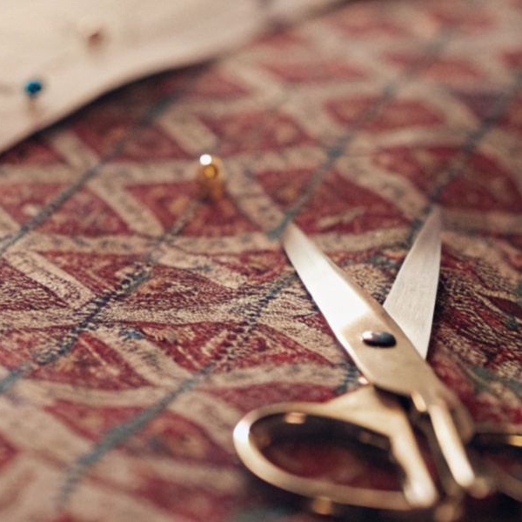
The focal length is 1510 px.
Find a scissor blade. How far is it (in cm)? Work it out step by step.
Location: (418, 284)
Endpoints: (413, 347), (430, 206)
Size in the image = √((430 - 413)² + (347 - 206)²) = 142 px
True size ≈ 2.6 cm
Depth = focal length × true size / size in the image = 1510 × 2.6 / 142 = 27.6 cm
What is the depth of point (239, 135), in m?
0.363
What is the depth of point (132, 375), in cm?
25.7
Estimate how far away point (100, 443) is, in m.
0.236
